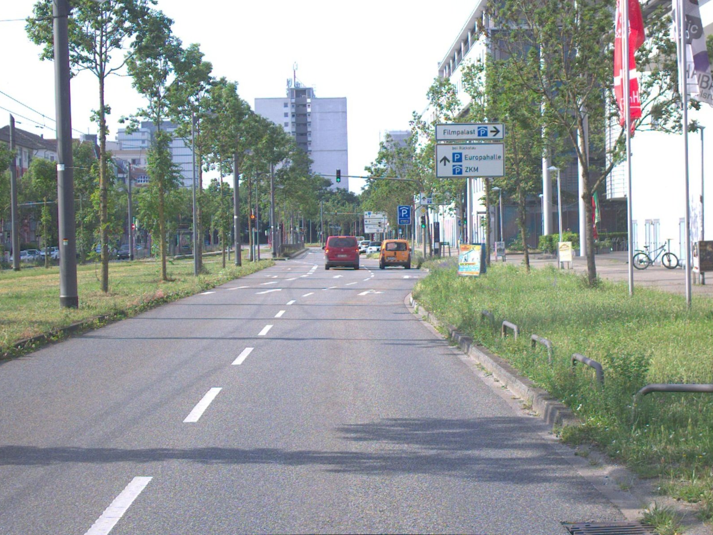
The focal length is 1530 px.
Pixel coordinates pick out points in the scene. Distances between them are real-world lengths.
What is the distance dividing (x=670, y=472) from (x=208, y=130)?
52650mm

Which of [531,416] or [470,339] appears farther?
[470,339]

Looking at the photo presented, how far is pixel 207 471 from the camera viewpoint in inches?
402

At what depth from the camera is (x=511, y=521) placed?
27.9 feet

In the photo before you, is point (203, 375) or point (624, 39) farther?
point (624, 39)

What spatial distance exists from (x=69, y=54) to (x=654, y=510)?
29.0 m

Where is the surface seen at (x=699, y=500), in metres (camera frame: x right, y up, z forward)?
(1.93, -1.31, 8.61)

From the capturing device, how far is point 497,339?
1993 cm

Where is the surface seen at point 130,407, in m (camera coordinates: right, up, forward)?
(-2.09, -1.29, 14.16)

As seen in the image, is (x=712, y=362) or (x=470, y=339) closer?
(x=712, y=362)

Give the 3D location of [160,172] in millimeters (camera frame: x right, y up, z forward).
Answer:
(-6338, 3062, 49429)

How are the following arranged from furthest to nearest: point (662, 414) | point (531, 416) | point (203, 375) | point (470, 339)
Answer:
1. point (470, 339)
2. point (203, 375)
3. point (531, 416)
4. point (662, 414)

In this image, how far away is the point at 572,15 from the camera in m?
34.7

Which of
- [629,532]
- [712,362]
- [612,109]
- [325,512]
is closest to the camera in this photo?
[629,532]

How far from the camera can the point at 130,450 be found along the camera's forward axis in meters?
11.3

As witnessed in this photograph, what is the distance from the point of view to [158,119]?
49381 mm

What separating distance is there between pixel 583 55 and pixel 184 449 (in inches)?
1043

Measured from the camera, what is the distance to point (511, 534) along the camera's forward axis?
322 inches

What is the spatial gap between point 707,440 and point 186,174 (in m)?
40.2

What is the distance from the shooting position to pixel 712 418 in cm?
1154

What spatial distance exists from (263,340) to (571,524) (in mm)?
15602

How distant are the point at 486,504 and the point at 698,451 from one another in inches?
80.8

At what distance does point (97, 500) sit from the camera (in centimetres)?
913
